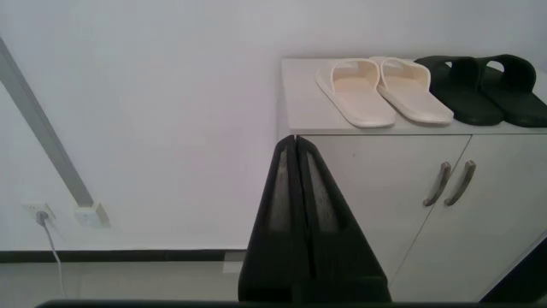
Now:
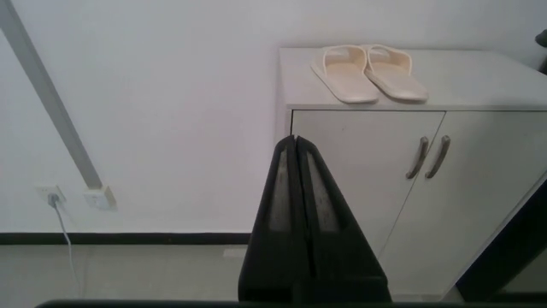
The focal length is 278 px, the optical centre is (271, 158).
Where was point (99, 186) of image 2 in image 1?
[90, 204]
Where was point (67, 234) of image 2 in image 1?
[56, 252]
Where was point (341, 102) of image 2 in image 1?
[352, 125]
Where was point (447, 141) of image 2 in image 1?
[472, 167]
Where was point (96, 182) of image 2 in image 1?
[86, 199]
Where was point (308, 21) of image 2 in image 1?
[312, 29]
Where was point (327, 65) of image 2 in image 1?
[335, 80]
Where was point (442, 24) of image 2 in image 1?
[459, 31]
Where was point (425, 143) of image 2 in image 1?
[446, 168]
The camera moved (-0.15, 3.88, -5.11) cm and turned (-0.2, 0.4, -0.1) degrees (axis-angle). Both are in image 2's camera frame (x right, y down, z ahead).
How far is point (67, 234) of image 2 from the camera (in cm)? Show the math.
Match in image 1: (56, 252)
Lens distortion: small
Corrected for the turn = (56, 252) rotated by (0.2, -0.4, 0.1) degrees = (53, 251)
Parallax in y = 251 - 234 = 17 px
Pixels from centre = 251 - 158 = 93 px
Depth = (focal length * move down - pixels from centre * move ahead) / parallax = (278 * 3.88 - 93 * (-5.11)) / 17 = (1078.64 - (-475.23)) / 17 = 1553.87 / 17 = 91.4 cm
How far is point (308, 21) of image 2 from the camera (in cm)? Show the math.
Match in image 1: (312, 29)
Lens distortion: small
Corrected for the turn = (312, 29) rotated by (0.2, -0.4, 0.1) degrees = (310, 28)
Parallax in y = 28 - 21 = 7 px, too small to triangulate
Depth ~ 57.3 cm
